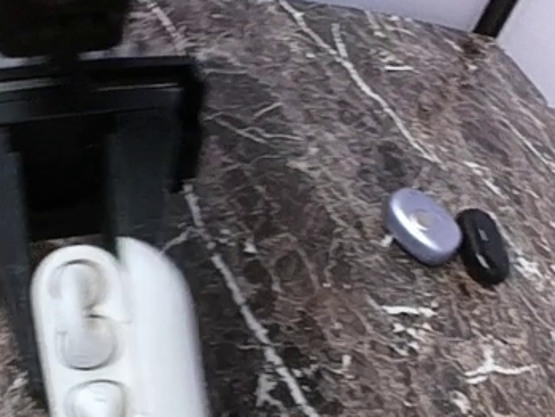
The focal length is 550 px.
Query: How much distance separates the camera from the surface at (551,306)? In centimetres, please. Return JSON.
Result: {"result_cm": 40.4}
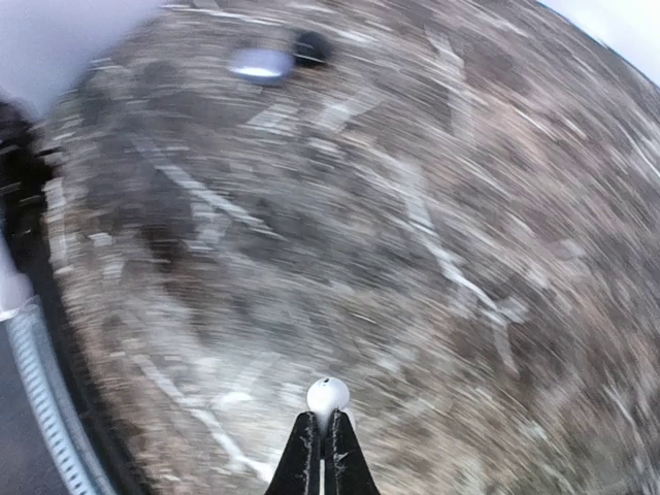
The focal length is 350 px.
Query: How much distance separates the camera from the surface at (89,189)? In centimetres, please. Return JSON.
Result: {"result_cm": 38.1}
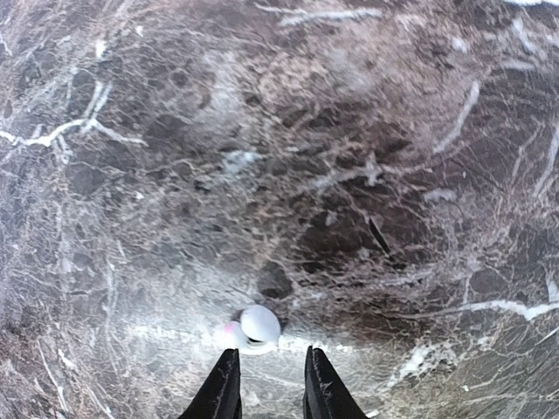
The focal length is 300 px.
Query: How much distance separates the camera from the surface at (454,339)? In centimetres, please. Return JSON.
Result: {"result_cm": 11.2}
